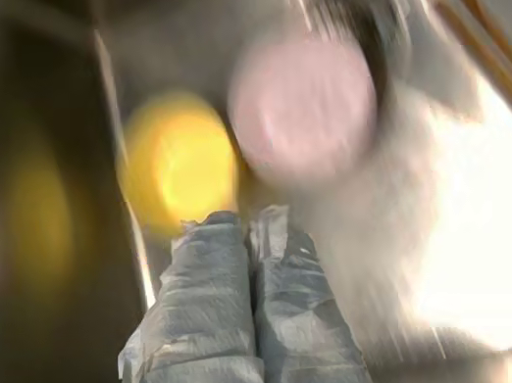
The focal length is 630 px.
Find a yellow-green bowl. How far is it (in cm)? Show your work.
Position in the image: (179, 163)
Edge pixels: (121, 187), (229, 137)
Span in the image = √((229 − 121)² + (187 − 137)²) = 119 px
Real span ≈ 11.5 cm
Depth = focal length × real span ÷ span in the image = 630 × 11.5 ÷ 119 = 60.9 cm
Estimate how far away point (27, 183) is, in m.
0.563
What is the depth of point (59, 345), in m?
0.549
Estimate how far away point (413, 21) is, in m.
0.495
